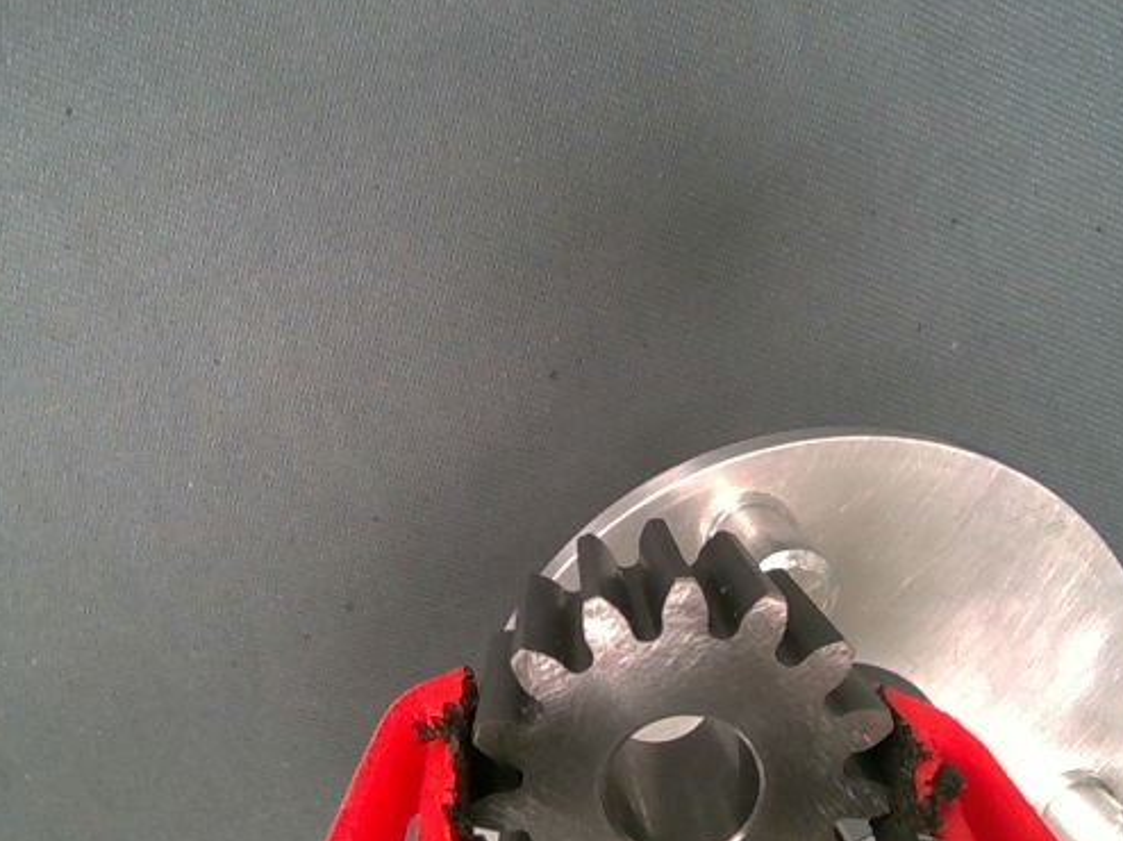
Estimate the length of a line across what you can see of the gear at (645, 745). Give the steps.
Physical size: about 3.7 cm
Opposite edges: (478, 745), (869, 745)
Apparent size = 869 - 478 = 391 px
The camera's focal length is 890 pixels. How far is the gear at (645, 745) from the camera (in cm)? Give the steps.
Depth = focal length * physical size / apparent size = 890 * 3.7 / 391 = 8.4 cm
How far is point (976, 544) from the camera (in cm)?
15.2
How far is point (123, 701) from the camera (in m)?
0.16
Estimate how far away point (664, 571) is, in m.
0.09
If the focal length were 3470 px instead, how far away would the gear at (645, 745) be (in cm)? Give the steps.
Depth = focal length * physical size / apparent size = 3470 * 3.7 / 391 = 32.8 cm
